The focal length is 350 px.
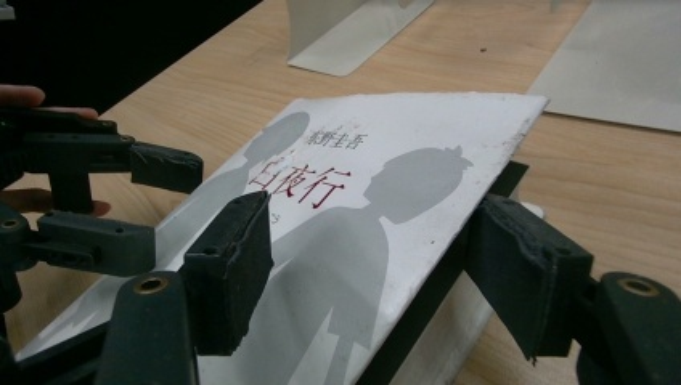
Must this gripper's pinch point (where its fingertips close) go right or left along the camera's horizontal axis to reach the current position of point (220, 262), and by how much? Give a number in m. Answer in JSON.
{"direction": "left", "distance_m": 0.031}

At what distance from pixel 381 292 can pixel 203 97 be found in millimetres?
354

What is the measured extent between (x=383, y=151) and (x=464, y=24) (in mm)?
217

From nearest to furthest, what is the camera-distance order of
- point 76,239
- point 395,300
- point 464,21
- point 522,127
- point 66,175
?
1. point 395,300
2. point 522,127
3. point 76,239
4. point 66,175
5. point 464,21

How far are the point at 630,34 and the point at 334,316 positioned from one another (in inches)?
9.73

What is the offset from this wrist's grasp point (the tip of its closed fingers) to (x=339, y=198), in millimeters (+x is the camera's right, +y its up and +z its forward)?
(-9, 5, 2)

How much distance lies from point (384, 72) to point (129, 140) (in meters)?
0.186

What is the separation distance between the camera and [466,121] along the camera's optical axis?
116mm

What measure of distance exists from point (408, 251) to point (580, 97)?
0.548ft

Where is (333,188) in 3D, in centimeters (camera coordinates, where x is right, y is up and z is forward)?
(-0.2, 0.1, 12.2)

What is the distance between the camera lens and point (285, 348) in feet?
0.265

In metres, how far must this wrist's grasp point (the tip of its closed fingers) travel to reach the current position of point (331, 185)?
0.019

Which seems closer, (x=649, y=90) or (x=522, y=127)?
(x=522, y=127)

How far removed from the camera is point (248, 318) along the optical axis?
76 mm

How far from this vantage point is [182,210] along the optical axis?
176mm

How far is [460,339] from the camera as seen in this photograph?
0.407 ft

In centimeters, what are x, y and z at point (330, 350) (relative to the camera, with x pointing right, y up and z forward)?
(-0.2, -3.4, 7.5)

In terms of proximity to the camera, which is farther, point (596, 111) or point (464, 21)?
point (464, 21)

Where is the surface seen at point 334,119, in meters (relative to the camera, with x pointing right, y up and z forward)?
(-0.003, 0.036, 0.174)

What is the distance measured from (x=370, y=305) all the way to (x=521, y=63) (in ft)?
0.709

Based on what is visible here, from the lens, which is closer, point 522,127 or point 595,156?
point 522,127

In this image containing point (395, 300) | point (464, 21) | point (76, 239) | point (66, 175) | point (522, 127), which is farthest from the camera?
point (464, 21)

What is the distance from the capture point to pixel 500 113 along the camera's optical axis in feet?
0.359

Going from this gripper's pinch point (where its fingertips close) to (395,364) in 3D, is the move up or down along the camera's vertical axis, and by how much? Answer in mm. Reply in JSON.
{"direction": "down", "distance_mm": 42}

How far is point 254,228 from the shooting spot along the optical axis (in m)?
0.080

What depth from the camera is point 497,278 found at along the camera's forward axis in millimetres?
81

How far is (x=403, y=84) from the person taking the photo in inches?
10.12
